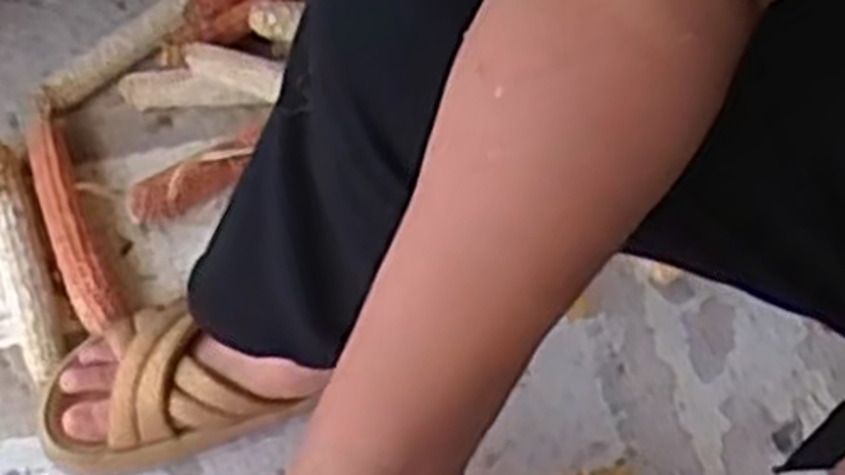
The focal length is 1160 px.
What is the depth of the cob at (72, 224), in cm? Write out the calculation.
Edges: (29, 118), (109, 329)
Physical size ~ 16.5 cm
Size in the image = sqrt((109 - 29)**2 + (329 - 118)**2) = 226 px
Distance from the camera = focal length * physical size / size in the image = 1160 * 16.5 / 226 = 84.7 cm
